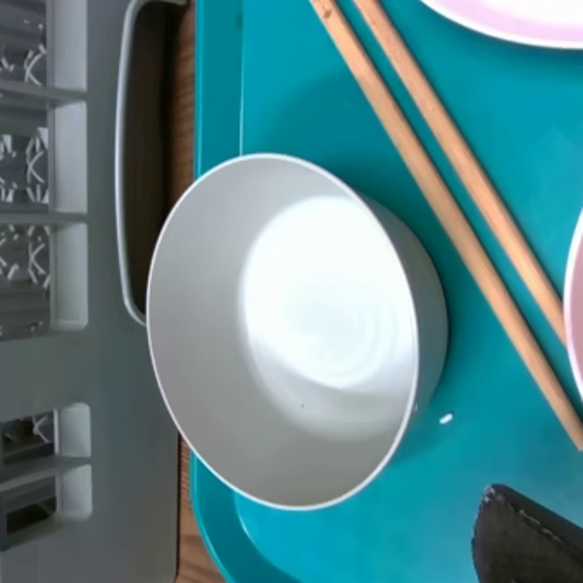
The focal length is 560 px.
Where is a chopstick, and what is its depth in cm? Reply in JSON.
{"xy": [421, 166], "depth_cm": 19.1}
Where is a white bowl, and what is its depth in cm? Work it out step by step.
Position in the image: (297, 304)
Opposite edges: (156, 248), (410, 415)
Apparent size = √((410 - 156)² + (415 - 248)²) = 304 px
Actual size ≈ 11.6 cm
Depth = focal length · actual size / apparent size = 560 · 11.6 / 304 = 21.4 cm
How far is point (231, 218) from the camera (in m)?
0.22
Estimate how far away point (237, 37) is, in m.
0.25
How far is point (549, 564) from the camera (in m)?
0.07
